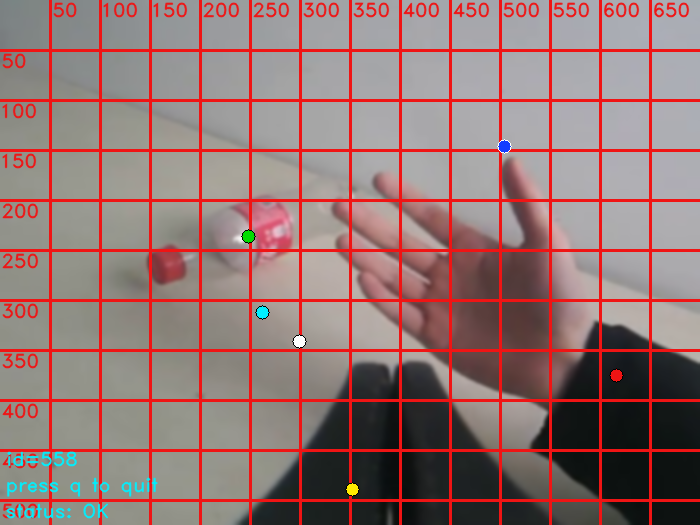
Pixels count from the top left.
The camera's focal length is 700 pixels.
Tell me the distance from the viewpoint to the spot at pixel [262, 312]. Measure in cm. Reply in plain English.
Roughly 62.1 centimetres.
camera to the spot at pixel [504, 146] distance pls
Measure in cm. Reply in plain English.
It's 72.5 centimetres away.
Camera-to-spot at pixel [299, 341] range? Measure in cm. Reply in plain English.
59.6 centimetres or so.
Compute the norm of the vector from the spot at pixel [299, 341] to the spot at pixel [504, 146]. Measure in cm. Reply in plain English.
About 30.4 centimetres, straight-line.
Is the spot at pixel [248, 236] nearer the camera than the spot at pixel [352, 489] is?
No.
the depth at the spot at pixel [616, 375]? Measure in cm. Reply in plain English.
Its depth is about 35.9 centimetres.
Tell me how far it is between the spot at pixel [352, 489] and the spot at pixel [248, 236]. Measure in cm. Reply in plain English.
Looks like 56.2 centimetres.
